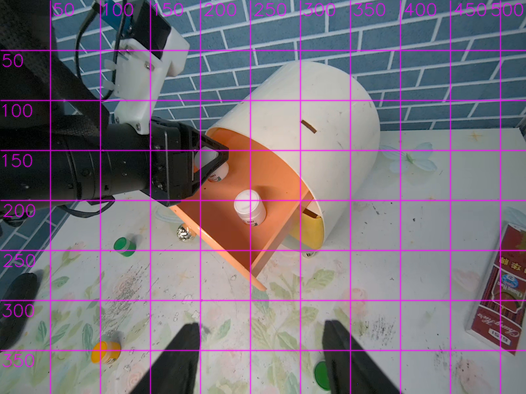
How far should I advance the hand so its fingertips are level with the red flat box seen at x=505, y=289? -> 18.4 centimetres
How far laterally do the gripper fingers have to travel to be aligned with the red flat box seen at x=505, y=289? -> Right: 37.2 centimetres
